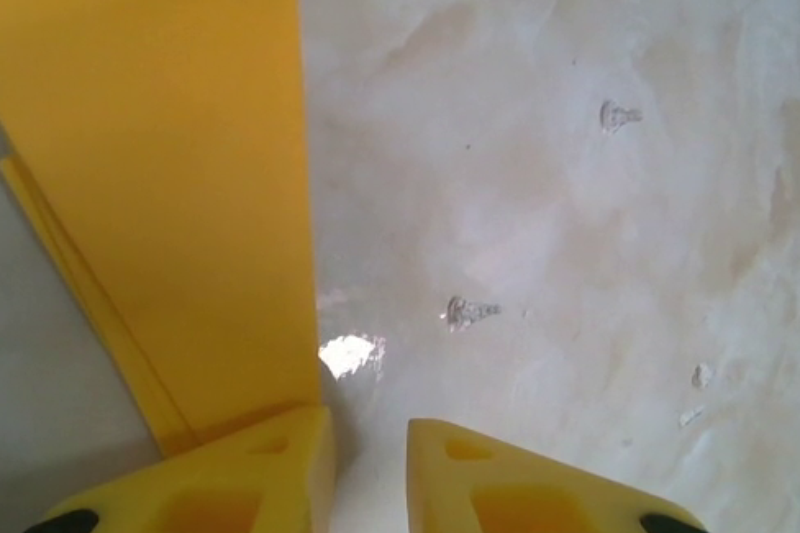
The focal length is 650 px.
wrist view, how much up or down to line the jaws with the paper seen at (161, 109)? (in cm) Up by 4.9 centimeters
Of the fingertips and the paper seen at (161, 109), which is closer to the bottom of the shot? The fingertips
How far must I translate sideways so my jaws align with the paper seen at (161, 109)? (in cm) Left by 2.5 centimeters
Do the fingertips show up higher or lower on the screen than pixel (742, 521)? Higher
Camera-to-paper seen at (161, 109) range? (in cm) 7.8 centimeters
